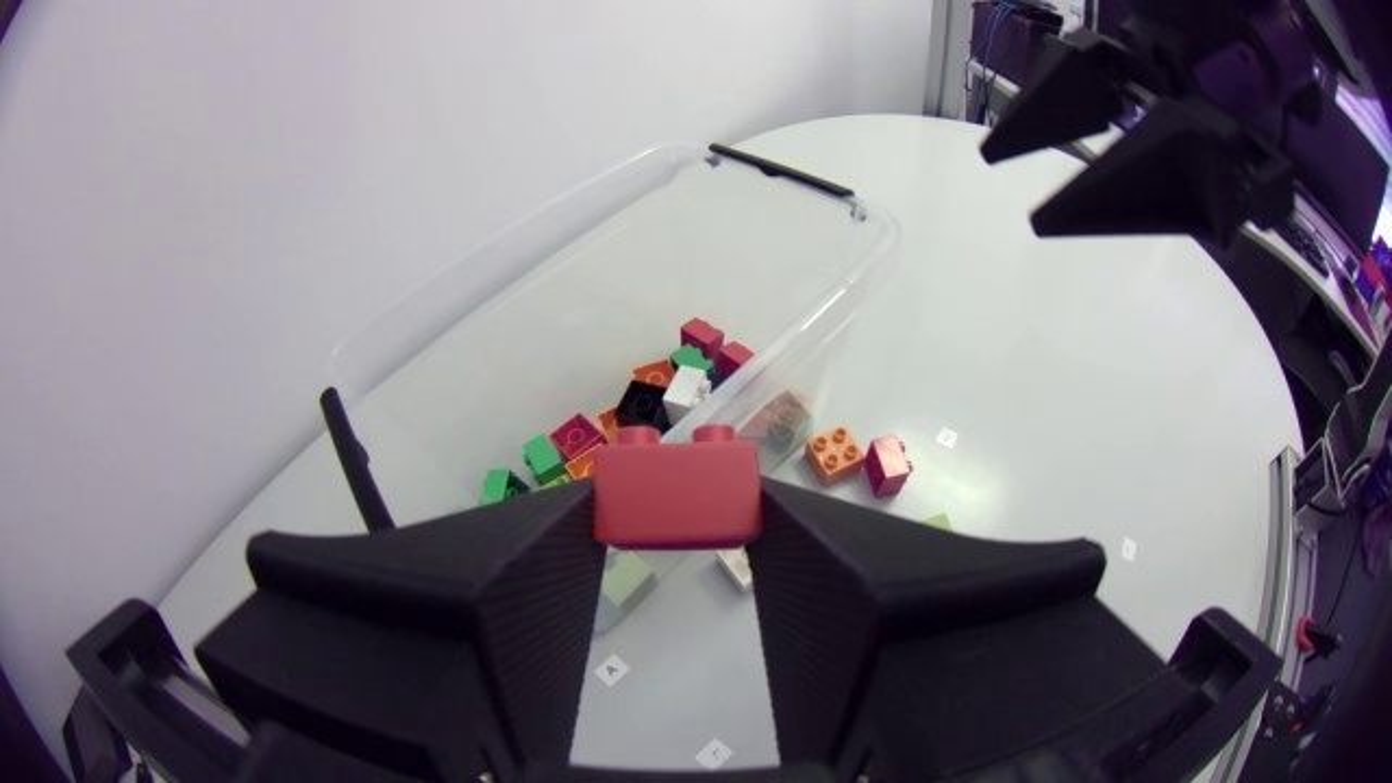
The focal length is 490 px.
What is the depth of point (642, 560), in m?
0.240
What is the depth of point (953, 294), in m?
0.441
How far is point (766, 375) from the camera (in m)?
0.186
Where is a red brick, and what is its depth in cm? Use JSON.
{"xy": [677, 488], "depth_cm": 8.8}
